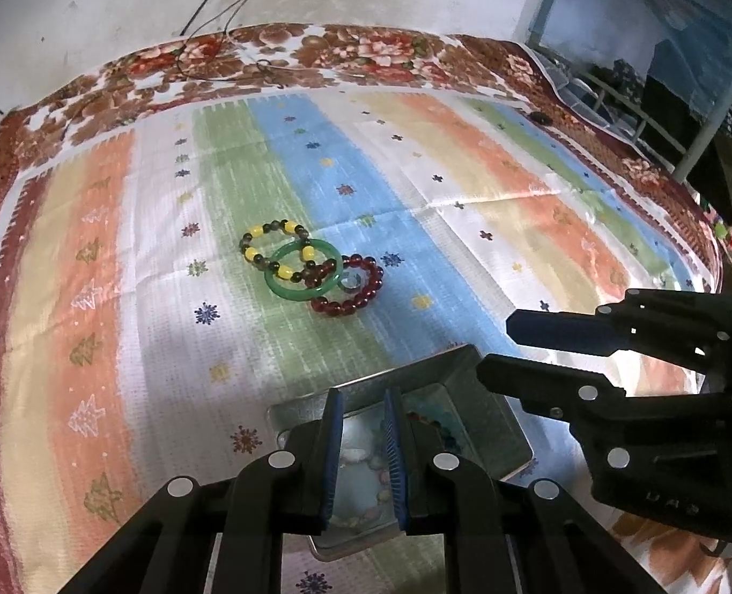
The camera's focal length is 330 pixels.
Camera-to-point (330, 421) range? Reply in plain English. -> Judging by eye, point (330, 421) is 0.094 meters from the camera.
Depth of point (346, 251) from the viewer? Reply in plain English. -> The estimated depth of point (346, 251) from the camera is 0.336 meters.
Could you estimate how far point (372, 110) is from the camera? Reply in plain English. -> Judging by eye, point (372, 110) is 0.561 meters from the camera.
